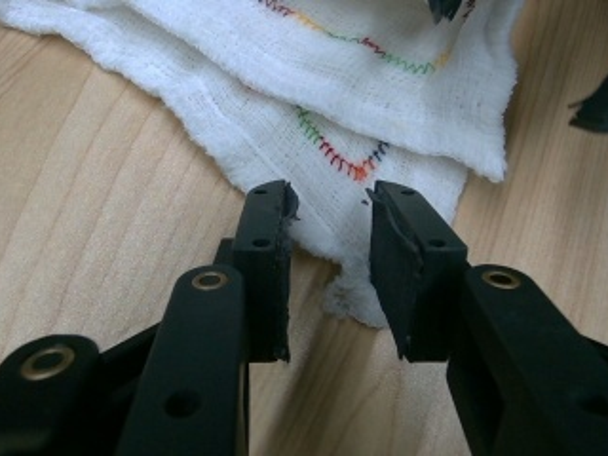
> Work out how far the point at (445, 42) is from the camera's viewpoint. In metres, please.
0.126 metres
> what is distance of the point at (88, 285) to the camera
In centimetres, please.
10.4 centimetres
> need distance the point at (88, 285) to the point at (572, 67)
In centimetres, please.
16.5 centimetres
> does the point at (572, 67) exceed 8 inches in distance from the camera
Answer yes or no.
no
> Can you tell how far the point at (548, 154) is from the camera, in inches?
5.0 inches
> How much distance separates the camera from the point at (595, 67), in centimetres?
14.0 centimetres
